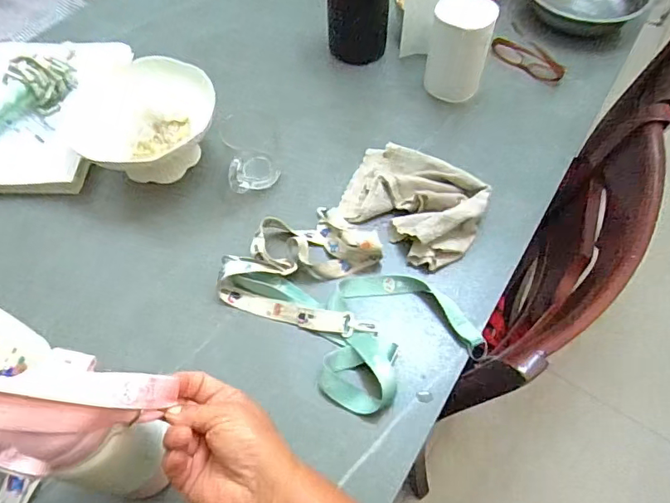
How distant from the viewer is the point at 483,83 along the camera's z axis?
2.610 ft

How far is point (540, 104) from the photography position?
0.77m

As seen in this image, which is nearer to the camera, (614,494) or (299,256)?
(299,256)

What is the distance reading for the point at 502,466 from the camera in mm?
1208

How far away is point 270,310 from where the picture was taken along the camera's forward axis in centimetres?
60.0

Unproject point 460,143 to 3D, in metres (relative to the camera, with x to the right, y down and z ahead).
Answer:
(0.186, -0.160, 0.735)

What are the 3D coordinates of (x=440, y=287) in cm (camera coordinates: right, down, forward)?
(13.0, 4.4, 61.2)

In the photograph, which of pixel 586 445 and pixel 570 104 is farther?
pixel 586 445

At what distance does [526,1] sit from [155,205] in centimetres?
67.7

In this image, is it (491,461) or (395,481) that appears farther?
(491,461)

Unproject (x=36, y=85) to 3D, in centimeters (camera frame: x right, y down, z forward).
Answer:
(-42.4, -23.7, 73.0)

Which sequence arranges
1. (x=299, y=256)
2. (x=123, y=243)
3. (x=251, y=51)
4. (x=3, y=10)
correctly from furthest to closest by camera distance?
(x=3, y=10) > (x=251, y=51) > (x=123, y=243) > (x=299, y=256)

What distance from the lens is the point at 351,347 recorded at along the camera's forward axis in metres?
0.56

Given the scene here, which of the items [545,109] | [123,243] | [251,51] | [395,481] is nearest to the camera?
[395,481]

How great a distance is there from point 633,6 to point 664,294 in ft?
3.02

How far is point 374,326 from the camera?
0.59m

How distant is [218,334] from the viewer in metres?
0.59

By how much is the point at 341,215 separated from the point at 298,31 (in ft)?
1.33

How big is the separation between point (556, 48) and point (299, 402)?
27.87 inches

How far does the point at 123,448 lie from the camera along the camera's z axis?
0.40m

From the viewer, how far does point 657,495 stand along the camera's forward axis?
1.22 meters

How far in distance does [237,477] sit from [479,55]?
2.019ft

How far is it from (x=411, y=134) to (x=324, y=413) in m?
0.43
